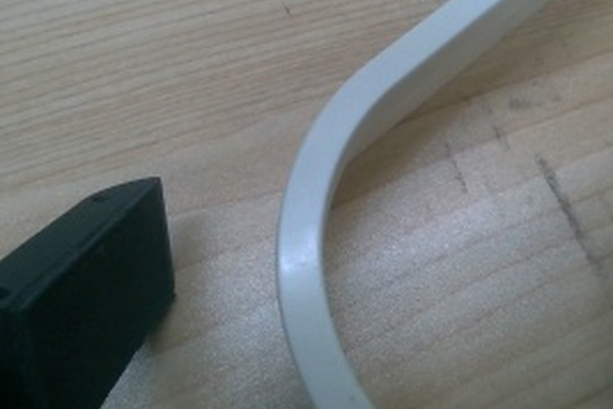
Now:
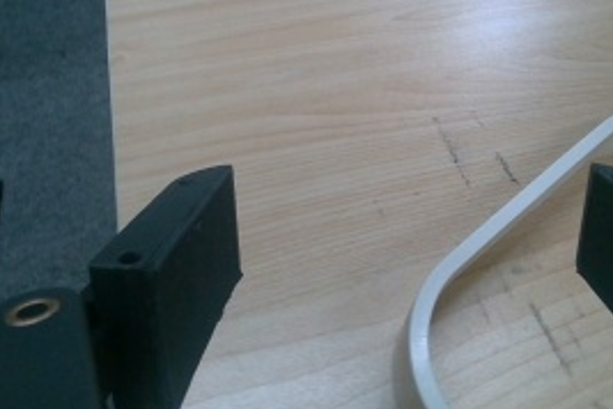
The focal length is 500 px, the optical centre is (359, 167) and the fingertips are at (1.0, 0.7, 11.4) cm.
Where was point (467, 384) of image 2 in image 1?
[421, 297]
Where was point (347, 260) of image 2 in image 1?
[223, 90]
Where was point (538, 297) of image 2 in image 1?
[553, 148]
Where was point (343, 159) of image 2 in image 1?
out of view
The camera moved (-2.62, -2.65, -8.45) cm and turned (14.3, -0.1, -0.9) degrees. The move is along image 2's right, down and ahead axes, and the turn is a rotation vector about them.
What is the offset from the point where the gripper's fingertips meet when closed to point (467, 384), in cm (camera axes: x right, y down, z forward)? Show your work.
In image 1: (421, 297)
Lens distortion: small
With the camera's turn undone = (421, 297) rotated by (-14.3, 0.1, 0.9) degrees = (425, 444)
Parallax in y = 444 - 384 = 60 px
Pixels from centre = 444 - 167 = 277 px
Depth = (focal length * move down - pixels from centre * move ahead) / parallax = (500 * (-2.65) - 277 * (-8.45)) / 60 = (-1325 - (-2340.65)) / 60 = 1015.65 / 60 = 16.9 cm
Right of the camera = (x - centre x) * depth / focal length = (467 - 359) * 16.9 / 500 = 3.7 cm
Down from the camera = (y - centre y) * depth / focal length = (384 - 167) * 16.9 / 500 = 7.3 cm
Offset = (right, down, depth) - fingertips = (3.7, 7.3, 16.9) - (1.0, 0.7, 11.4) = (2.7, 6.6, 5.5) cm
Is that point where the fingertips would close? no
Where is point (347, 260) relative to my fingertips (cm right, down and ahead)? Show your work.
In image 1: (223, 90)
Lens distortion: small
With the camera's turn undone = (223, 90) rotated by (-14.3, 0.1, 0.9) degrees = (225, 213)
Parallax in x = 225 - 347 = -122 px
Pixels from centre = 225 - 359 = -134 px
Depth = (focal length * move right - pixels from centre * move ahead) / parallax = (500 * (-2.62) - (-134) * (-8.45)) / (-122) = (-1310 - 1132.3) / (-122) = -2442.3 / (-122) = 20.0 cm
Right of the camera = (x - centre x) * depth / focal length = (347 - 359) * 20.0 / 500 = -0.5 cm
Down from the camera = (y - centre y) * depth / focal length = (260 - 167) * 20.0 / 500 = 3.7 cm
Offset = (right, down, depth) - fingertips = (-0.5, 3.7, 20.0) - (1.0, 0.7, 11.4) = (-1.5, 3.0, 8.6) cm
Is that point where the fingertips would close? no
